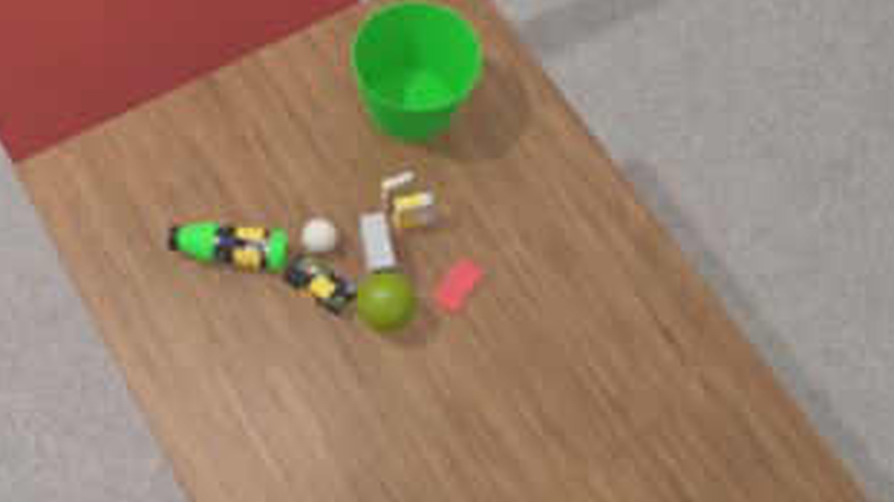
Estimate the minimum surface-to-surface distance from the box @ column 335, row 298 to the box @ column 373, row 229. 20 millimetres.
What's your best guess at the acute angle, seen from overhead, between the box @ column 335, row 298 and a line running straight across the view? 33 deg.
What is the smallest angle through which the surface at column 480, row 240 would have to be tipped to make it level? 0 deg.
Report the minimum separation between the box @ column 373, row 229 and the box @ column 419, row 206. 18 millimetres.
